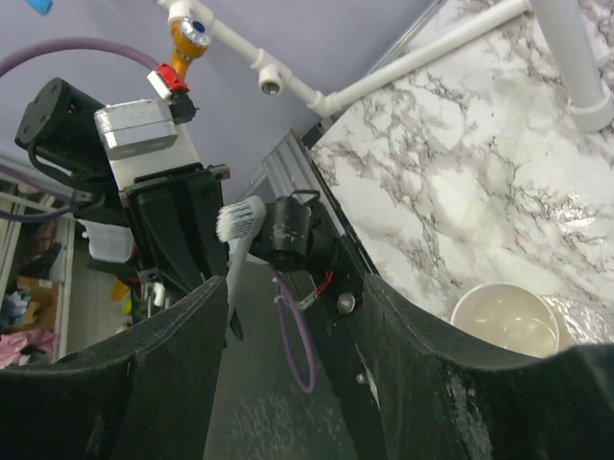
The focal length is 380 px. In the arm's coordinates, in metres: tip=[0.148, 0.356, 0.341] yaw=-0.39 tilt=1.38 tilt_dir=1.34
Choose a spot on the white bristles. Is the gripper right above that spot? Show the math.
White bristles: pixel (240, 218)
Going straight down, the gripper lands at: (519, 359)
Offset right in the image ≈ -0.005 m
Offset up in the image ≈ 0.020 m
Image right, in the arm's axes = (cos(yaw), sin(yaw)) = (cos(-0.39), sin(-0.39)) = (0.925, -0.380)
Image up, in the arm's axes = (-sin(yaw), cos(yaw)) = (0.380, 0.925)
Move = offset right · image right + offset up · image up = -0.005 · (0.925, -0.380) + 0.020 · (0.380, 0.925) = (0.003, 0.020) m
Target = tip + move = (0.148, 0.356) + (0.003, 0.020) = (0.151, 0.376) m
Length of the move = √(0.003² + 0.020²) = 0.02022 m
Lined up (within 0.02 m)? 0.02022 ≥ 0.02, so no
